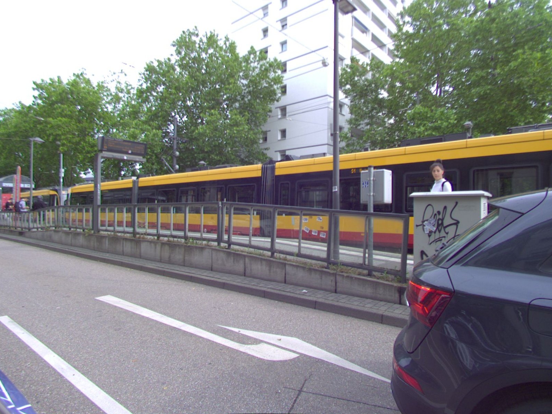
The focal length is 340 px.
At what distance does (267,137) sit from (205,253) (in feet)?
129

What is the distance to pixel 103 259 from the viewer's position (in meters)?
9.52

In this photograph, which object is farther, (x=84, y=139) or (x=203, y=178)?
(x=84, y=139)

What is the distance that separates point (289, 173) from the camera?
1342 cm

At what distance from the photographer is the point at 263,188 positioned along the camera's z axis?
14.4 m

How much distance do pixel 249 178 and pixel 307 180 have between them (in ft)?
10.1

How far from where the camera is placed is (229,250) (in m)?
6.96

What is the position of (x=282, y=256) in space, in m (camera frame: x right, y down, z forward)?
(0.12, 0.86, 6.19)

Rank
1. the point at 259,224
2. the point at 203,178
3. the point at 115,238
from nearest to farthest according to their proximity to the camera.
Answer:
the point at 115,238 → the point at 259,224 → the point at 203,178

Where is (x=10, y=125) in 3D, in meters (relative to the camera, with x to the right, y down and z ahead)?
(-37.71, -11.28, 48.15)

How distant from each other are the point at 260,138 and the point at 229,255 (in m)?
32.5

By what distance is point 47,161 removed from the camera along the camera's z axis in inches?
1729

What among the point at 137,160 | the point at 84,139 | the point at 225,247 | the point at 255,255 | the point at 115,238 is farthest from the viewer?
the point at 84,139

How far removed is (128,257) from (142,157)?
446 centimetres

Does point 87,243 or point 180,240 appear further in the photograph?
point 87,243

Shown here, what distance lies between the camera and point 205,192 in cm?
2050

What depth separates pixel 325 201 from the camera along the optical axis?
15111mm

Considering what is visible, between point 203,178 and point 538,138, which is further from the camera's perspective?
point 203,178

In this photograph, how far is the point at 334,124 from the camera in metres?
5.78

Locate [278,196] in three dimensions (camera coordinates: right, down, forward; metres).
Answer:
(0.12, -0.42, 13.71)

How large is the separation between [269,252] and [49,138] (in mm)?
46352

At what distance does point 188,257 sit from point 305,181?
6331 millimetres

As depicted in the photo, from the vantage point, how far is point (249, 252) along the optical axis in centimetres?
669
